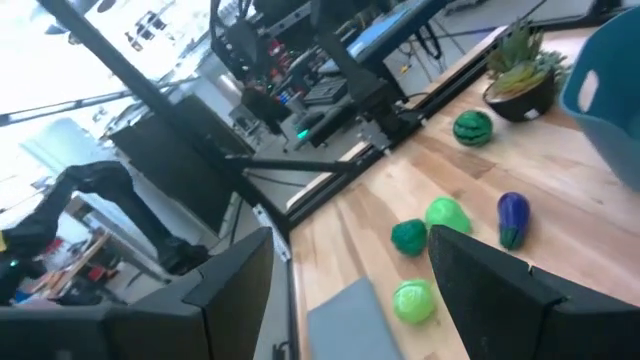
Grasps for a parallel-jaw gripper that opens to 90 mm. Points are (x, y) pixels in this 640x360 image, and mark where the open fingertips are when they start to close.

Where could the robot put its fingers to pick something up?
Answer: [[495, 229], [543, 222]]

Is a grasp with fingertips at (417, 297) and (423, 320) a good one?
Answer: No

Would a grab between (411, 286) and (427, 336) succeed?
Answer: Yes

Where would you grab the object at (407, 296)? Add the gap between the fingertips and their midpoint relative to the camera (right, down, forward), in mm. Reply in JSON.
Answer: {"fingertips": [[398, 330], [442, 287]], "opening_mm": 73, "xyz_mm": [118, 149, 382]}

